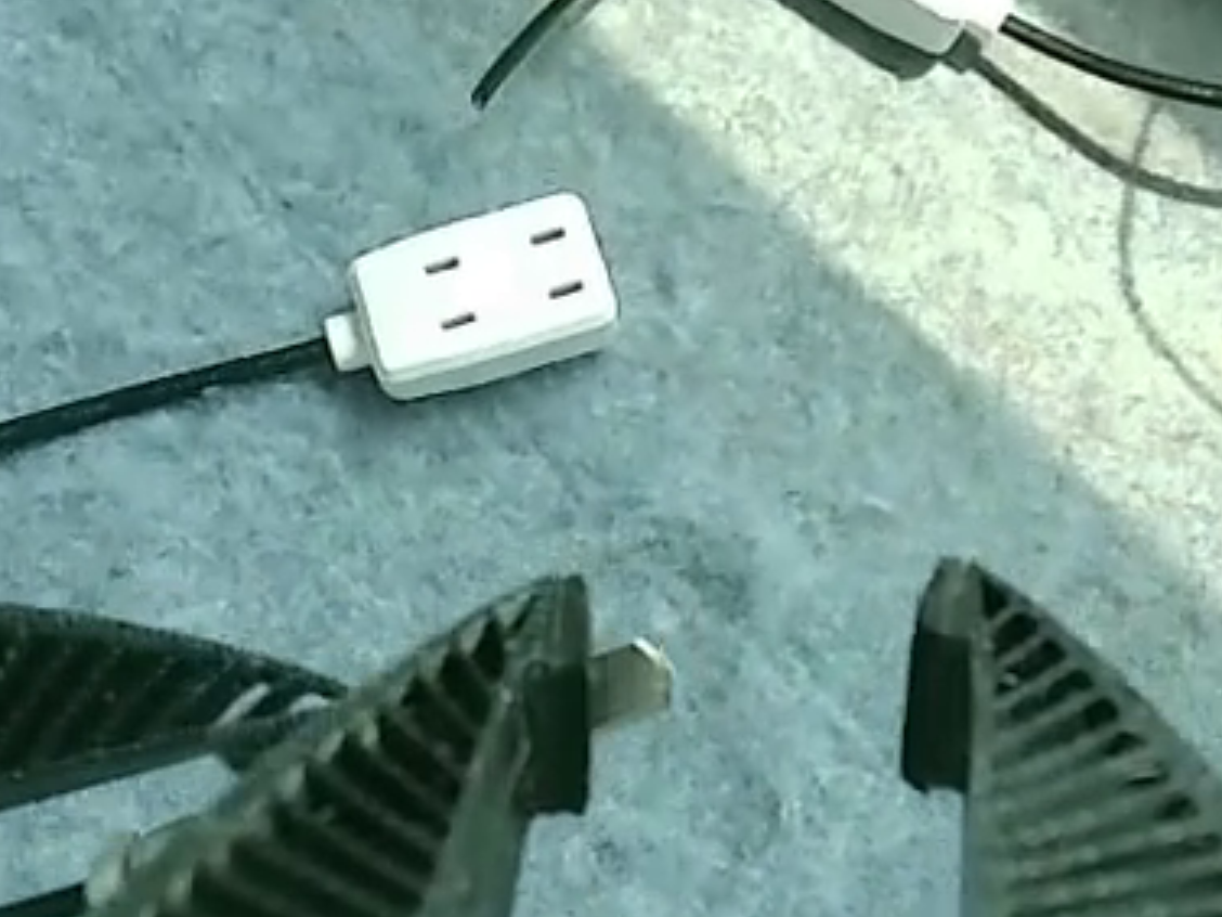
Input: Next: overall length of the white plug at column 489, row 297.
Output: 5.6 centimetres
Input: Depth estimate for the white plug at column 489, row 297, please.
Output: 28.9 centimetres
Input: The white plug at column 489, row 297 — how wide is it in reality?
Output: 3.2 centimetres
